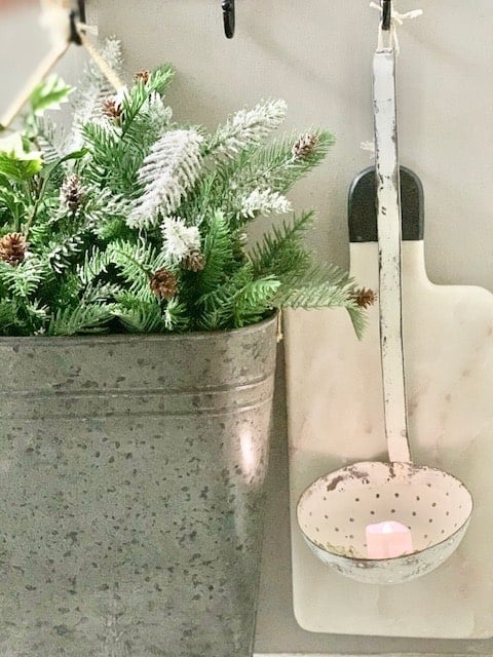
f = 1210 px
What length does the white enamel ladle have? Tell me briefly.
About 38.2 cm, I think.
Which object has the greater depth, the white enamel ladle or the white snowy tip on branch at [166, 176]? Tell me briefly.
The white enamel ladle sits farther back.
please estimate depth for the ladle handle
Tell me briefly.
That's 83.1 cm.
How long is the ladle handle at its longest point? Tell me briefly.
It comes to about 28.2 cm.
